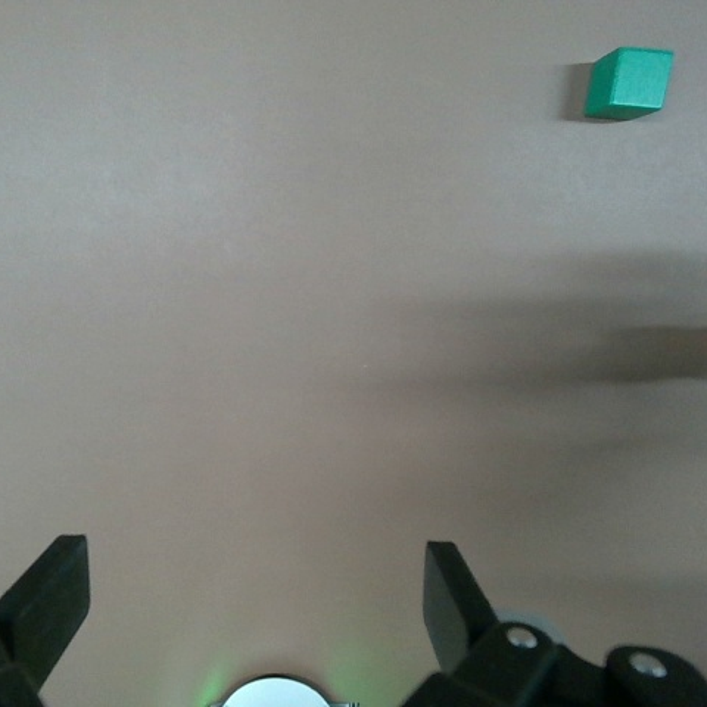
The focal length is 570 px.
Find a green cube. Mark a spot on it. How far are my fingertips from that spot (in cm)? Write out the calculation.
Where the fingertips would meet: at (257, 575), depth: about 16.4 cm
Green cube: at (631, 77), depth: about 51.0 cm
Forward = object depth - fingertip depth = 51.0 - 16.4 = 34.6 cm
Right of the fingertips: about 31.5 cm
Down from the fingertips: about -31.7 cm
Total distance = sqrt(forward^2 + right^2 + down^2) = sqrt(34.6^2 + 31.5^2 + (-31.7)^2) = 56.5 cm
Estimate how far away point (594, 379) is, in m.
0.62
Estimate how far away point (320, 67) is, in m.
0.56
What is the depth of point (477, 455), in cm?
64.0
